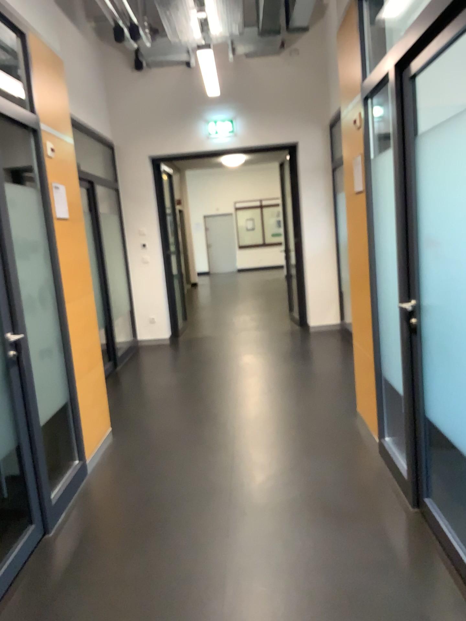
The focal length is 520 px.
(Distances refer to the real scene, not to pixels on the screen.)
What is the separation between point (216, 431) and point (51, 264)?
1632 millimetres

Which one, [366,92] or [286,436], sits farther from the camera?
[286,436]

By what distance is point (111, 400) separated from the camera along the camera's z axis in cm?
467

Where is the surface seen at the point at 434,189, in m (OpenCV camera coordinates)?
(0.80, -0.48, 2.08)

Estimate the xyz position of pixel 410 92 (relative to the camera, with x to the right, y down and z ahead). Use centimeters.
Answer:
(76, -93, 224)

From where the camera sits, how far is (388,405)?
9.84 feet

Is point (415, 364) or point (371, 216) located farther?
point (371, 216)

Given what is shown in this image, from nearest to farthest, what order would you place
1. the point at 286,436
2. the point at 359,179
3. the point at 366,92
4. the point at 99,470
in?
1. the point at 366,92
2. the point at 359,179
3. the point at 99,470
4. the point at 286,436

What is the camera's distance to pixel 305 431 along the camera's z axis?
360 cm

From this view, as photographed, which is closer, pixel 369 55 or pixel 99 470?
pixel 369 55

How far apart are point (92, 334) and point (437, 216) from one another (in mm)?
2397

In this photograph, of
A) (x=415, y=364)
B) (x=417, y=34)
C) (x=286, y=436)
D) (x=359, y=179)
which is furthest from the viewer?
(x=286, y=436)

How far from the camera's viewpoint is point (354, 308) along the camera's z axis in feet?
11.2

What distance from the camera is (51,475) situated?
306cm

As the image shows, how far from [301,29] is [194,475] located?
146 inches

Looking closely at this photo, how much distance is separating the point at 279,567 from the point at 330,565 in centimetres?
21

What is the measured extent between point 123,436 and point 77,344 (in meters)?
0.89

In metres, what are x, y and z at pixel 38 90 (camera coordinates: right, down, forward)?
(-1.13, -1.27, 3.03)

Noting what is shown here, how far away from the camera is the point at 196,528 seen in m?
2.53

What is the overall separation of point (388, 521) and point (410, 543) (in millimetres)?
185

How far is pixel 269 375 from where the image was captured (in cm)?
499

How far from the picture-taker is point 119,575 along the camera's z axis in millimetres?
2240

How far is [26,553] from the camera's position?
2.40m
